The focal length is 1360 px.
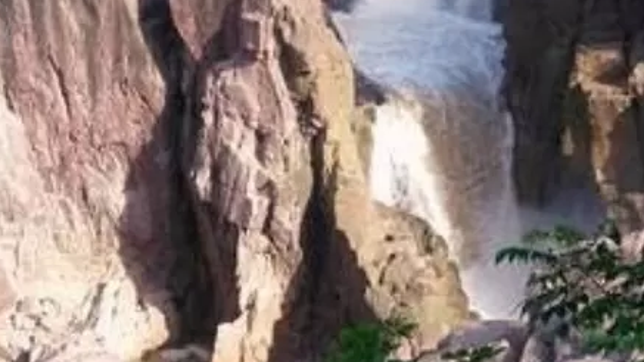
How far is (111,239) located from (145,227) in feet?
1.49

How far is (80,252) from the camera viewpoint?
57.9 ft

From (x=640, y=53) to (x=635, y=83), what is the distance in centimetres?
47

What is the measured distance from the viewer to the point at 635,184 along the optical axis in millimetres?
18046

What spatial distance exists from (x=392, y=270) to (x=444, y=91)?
3.74 metres

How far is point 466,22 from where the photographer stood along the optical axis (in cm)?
2165

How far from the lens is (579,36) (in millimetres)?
18384

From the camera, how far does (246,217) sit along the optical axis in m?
16.6

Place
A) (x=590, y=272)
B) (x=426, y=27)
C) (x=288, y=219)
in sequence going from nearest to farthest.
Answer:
(x=590, y=272), (x=288, y=219), (x=426, y=27)

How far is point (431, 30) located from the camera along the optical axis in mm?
21283

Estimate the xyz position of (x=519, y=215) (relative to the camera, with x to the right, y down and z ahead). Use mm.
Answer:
(2812, 492, 19287)

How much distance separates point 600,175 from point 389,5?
20.9 feet

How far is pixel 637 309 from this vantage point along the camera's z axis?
4.89m

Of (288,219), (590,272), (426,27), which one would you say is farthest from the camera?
(426,27)

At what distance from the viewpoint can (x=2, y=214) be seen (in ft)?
57.1

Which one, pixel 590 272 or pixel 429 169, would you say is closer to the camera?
pixel 590 272

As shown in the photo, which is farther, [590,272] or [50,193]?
[50,193]

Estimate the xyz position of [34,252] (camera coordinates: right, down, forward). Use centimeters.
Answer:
(-364, 90, 1744)

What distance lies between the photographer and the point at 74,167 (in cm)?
1778

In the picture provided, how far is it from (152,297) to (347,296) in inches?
107

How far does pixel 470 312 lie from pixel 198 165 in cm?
394

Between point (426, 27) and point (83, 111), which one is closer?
point (83, 111)

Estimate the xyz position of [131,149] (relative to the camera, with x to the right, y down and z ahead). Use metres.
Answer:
(-2.45, -0.41, 17.63)
